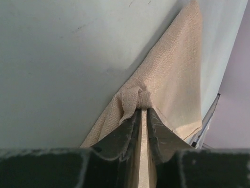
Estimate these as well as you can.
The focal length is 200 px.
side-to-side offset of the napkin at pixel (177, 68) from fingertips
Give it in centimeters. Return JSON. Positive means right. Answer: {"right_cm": 3.2}
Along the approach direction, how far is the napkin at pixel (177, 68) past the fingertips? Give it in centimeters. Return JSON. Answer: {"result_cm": 4.7}
